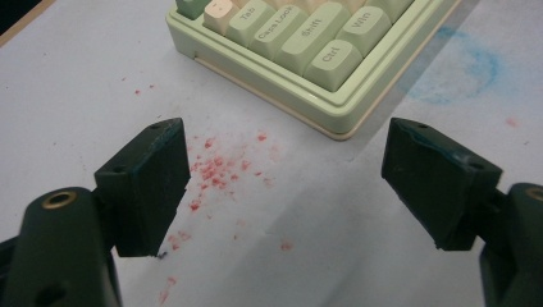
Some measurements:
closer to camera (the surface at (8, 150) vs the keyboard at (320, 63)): the keyboard at (320, 63)
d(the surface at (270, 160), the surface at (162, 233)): 7.1 cm
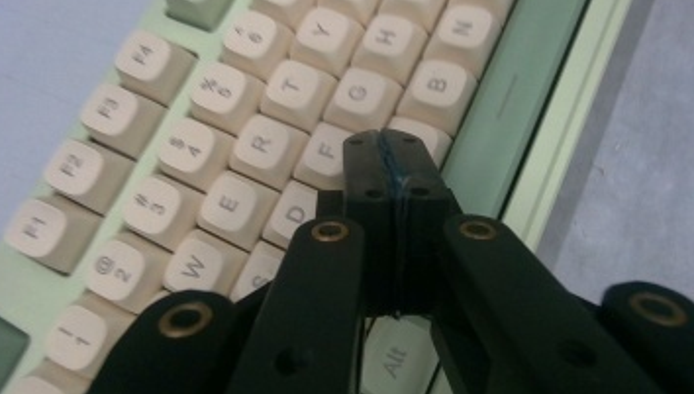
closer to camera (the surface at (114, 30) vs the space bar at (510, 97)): the space bar at (510, 97)
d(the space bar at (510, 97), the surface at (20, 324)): 14.8 cm
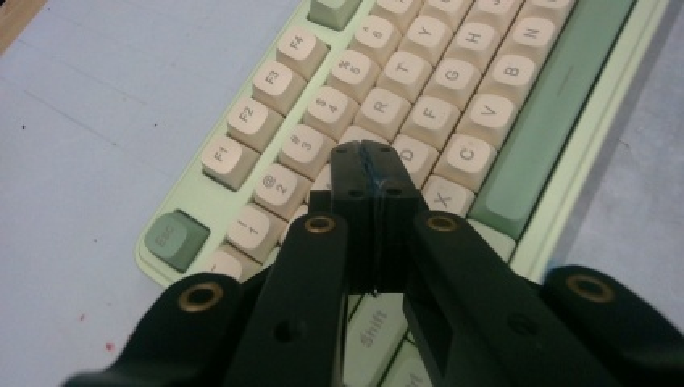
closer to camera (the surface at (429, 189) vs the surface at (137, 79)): the surface at (429, 189)
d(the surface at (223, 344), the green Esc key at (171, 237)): 9.1 cm
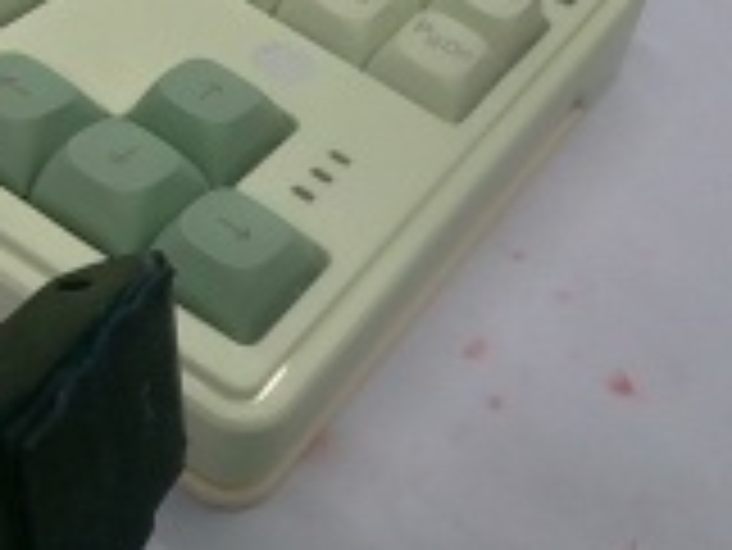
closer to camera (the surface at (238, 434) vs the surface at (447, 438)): the surface at (238, 434)
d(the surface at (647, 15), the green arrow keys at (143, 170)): 16.8 cm
